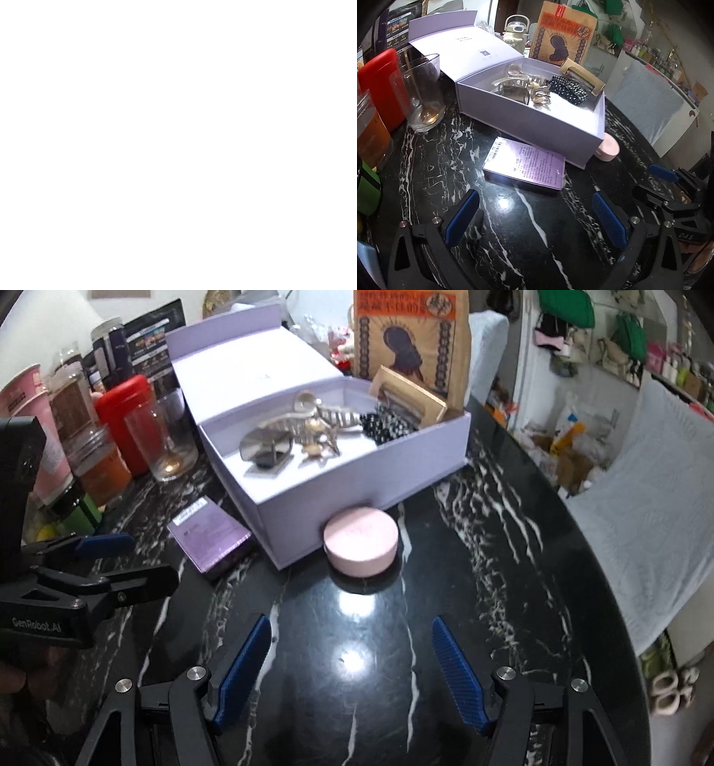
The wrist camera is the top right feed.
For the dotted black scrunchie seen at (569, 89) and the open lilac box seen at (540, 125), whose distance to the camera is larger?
the dotted black scrunchie

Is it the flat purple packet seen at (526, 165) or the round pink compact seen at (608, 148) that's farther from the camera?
the round pink compact

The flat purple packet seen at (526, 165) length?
9.0 cm

